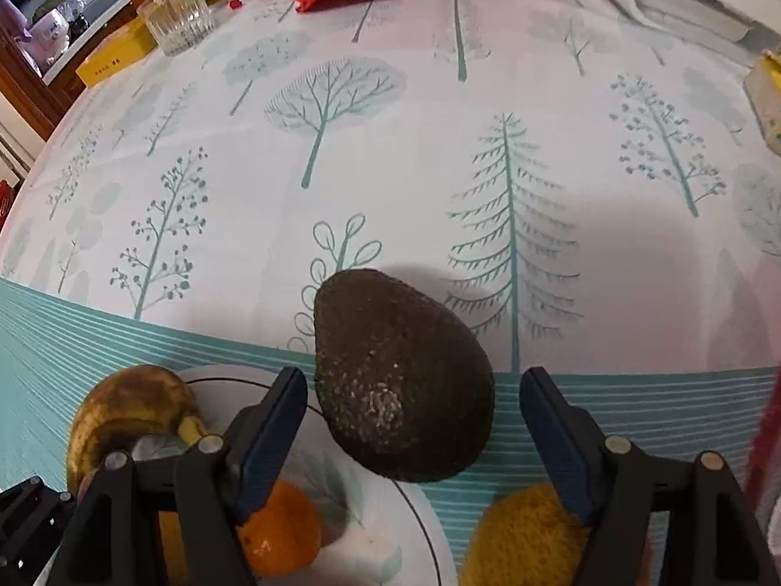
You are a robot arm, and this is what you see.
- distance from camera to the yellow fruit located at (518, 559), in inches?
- 2.8 in
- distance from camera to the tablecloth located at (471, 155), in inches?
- 7.2 in
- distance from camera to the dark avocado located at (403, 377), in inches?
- 3.7 in
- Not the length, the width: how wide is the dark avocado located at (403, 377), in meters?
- 0.055 m
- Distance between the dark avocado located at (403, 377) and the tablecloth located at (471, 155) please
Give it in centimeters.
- 13.3 cm
